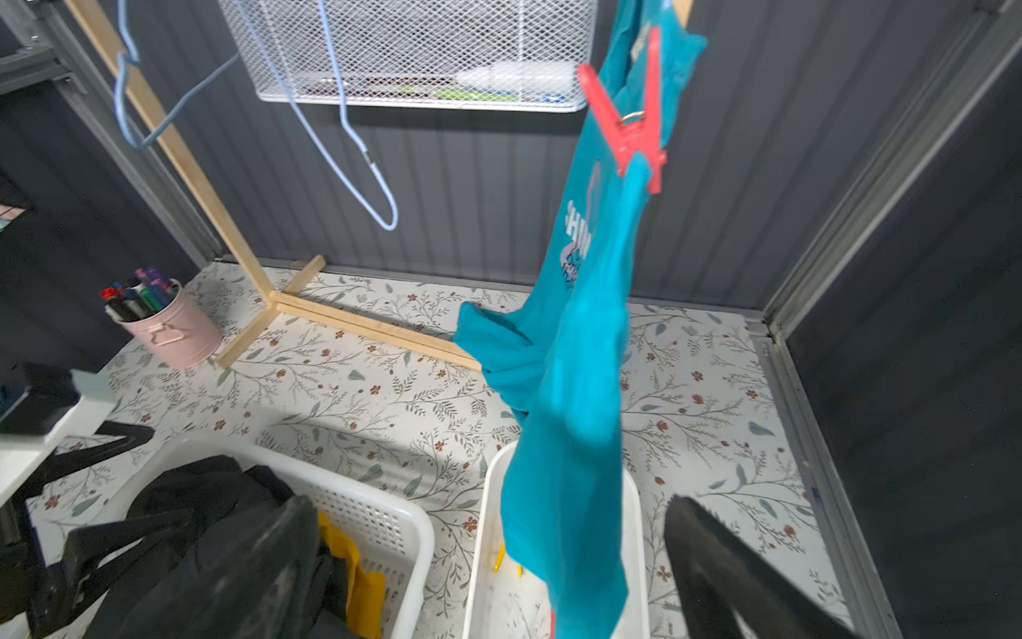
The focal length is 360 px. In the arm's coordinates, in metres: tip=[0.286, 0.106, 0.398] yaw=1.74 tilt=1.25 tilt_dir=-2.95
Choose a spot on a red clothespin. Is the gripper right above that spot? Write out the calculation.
Red clothespin: pixel (631, 127)
Spot straight below the gripper: below the picture
Gap right in the picture ≈ 0.055 m
Gap up in the picture ≈ 0.118 m
Picture right, in the arm's axes = (cos(yaw), sin(yaw)) = (cos(1.74), sin(1.74)) = (-0.168, 0.986)
Picture up, in the arm's axes = (-sin(yaw), cos(yaw)) = (-0.986, -0.168)
Move = gap right × picture right + gap up × picture up = 0.055 × (-0.168, 0.986) + 0.118 × (-0.986, -0.168) = (-0.126, 0.034) m
Goal = tip + move = (0.286, 0.106) + (-0.126, 0.034) = (0.160, 0.140) m
Length of the move = √((-0.126)² + 0.034²) = 0.131 m
Lined up (within 0.02 m)? 0.131 ≥ 0.02, so no
